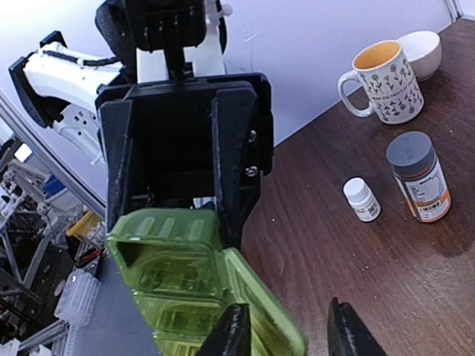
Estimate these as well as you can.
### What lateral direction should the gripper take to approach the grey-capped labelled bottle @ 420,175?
right

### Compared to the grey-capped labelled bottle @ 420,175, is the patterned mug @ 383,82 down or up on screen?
up

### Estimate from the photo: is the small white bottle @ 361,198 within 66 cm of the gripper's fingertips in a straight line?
yes

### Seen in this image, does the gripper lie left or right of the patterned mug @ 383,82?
left

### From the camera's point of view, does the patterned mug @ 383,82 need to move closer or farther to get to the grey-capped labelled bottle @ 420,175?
closer

